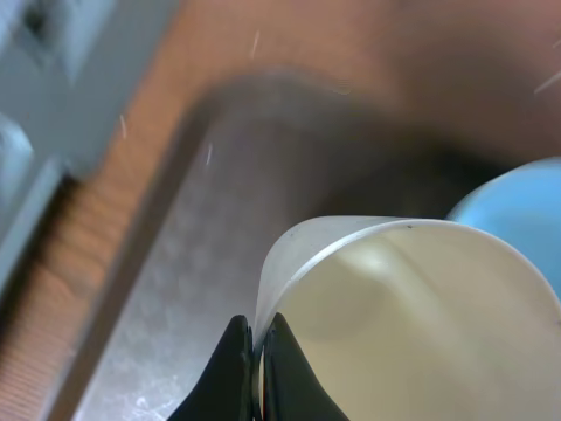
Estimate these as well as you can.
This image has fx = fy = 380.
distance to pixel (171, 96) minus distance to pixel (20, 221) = 0.057 m
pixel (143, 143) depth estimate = 0.236 m
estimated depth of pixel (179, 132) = 0.237 m
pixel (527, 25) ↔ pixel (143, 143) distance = 0.259 m
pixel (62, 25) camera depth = 0.171 m
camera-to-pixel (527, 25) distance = 0.255 m
